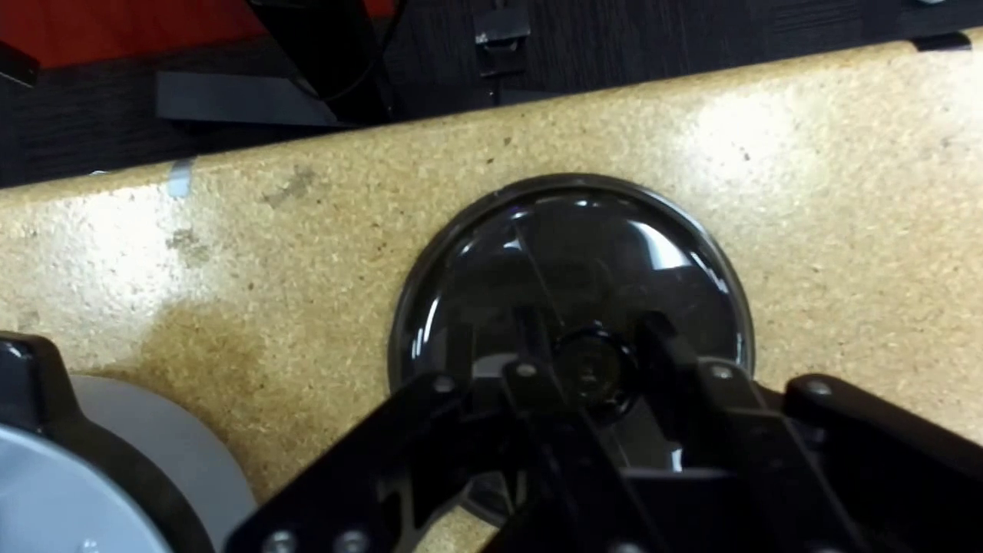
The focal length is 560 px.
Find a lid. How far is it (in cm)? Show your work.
Location: (571, 244)
Opposite edges: (420, 255), (753, 367)
Span in the image = sqrt((753 - 420)^2 + (367 - 255)^2) = 351 px
Real span: about 11.9 cm
Distance from the camera = focal length * real span / span in the image = 560 * 11.9 / 351 = 19.0 cm
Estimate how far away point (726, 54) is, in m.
0.96
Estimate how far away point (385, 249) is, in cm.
19.2
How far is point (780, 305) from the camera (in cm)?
20.1
